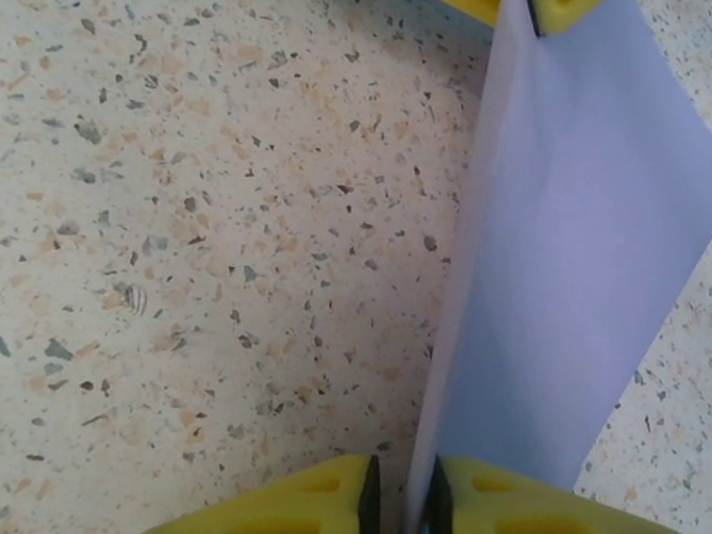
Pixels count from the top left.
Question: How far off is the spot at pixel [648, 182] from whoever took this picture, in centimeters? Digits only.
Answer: 16.2

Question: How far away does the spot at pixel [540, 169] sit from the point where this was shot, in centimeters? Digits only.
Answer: 13.8

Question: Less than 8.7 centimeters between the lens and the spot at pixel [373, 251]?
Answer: No

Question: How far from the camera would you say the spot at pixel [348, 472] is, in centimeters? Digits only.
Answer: 8.1

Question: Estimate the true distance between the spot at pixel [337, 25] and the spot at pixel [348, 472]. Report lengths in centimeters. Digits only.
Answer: 9.8

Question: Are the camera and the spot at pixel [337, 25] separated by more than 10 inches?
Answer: No

